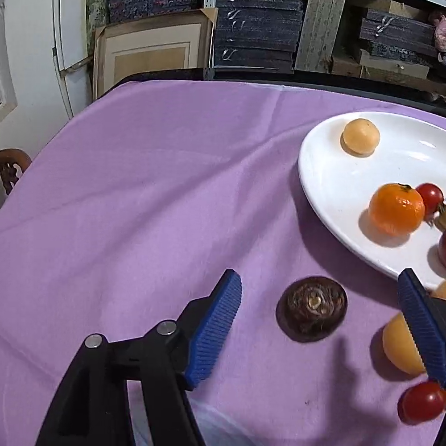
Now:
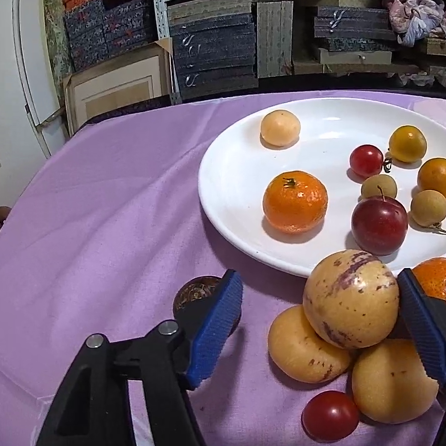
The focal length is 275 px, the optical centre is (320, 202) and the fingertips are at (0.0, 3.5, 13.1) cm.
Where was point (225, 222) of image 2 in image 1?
[334, 221]
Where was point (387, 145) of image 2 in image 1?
out of view
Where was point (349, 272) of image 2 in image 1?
out of view
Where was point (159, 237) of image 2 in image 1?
[248, 227]
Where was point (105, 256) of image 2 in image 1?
[175, 237]
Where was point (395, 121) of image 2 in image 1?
out of view
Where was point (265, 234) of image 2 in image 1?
[363, 238]
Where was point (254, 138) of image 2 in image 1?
[336, 141]
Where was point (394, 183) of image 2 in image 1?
out of view
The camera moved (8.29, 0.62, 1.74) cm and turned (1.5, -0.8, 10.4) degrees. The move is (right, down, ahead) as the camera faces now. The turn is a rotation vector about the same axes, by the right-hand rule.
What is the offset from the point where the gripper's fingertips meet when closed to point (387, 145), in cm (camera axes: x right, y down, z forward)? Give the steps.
Match in image 1: out of view, so can't triangulate
Depth by eye ≈ 30.0 cm
Right of the camera ≈ 7.6 cm
Down from the camera ≈ -6.5 cm
Offset = (right, down, depth) - fingertips = (7.6, -6.5, 30.0) - (0.0, 3.5, 13.1) = (7.6, -10.0, 16.9) cm
Between the fingers? no
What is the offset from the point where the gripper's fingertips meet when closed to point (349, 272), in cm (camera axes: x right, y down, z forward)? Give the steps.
Match in image 1: out of view, so can't triangulate
Depth by eye ≈ 10.8 cm
Right of the camera = (x - centre x) · depth / focal length = (349 - 320) · 10.8 / 275 = 1.1 cm
Down from the camera = (y - centre y) · depth / focal length = (272 - 202) · 10.8 / 275 = 2.7 cm
Offset = (right, down, depth) - fingertips = (1.1, 2.7, 10.8) - (0.0, 3.5, 13.1) = (1.1, -0.8, -2.3) cm
Between the fingers? maybe
